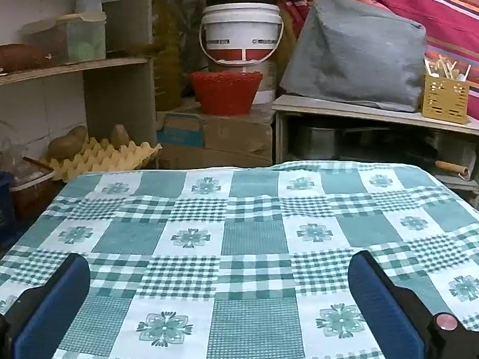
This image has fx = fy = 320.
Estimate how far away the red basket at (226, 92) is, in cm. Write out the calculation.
Real size: about 18.3 cm
Opposite edges: (195, 93), (255, 93)
Size in the image = 255 - 195 = 60 px
Distance = focal length * real size / size in the image = 320 * 18.3 / 60 = 97.6 cm
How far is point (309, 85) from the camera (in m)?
1.068
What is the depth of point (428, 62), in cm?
81.5
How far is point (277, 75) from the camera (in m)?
1.160
